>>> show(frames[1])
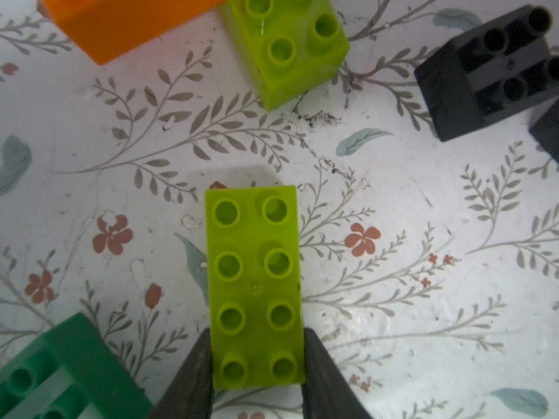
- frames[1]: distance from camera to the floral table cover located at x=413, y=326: 101 mm
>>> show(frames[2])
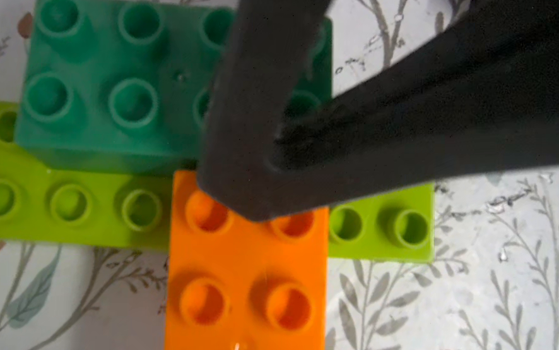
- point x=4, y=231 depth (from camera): 99 mm
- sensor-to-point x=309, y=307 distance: 86 mm
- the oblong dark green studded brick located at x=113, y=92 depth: 84 mm
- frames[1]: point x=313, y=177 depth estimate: 98 mm
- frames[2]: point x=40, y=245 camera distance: 108 mm
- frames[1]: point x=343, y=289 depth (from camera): 99 mm
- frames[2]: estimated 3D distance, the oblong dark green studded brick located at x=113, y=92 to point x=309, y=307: 57 mm
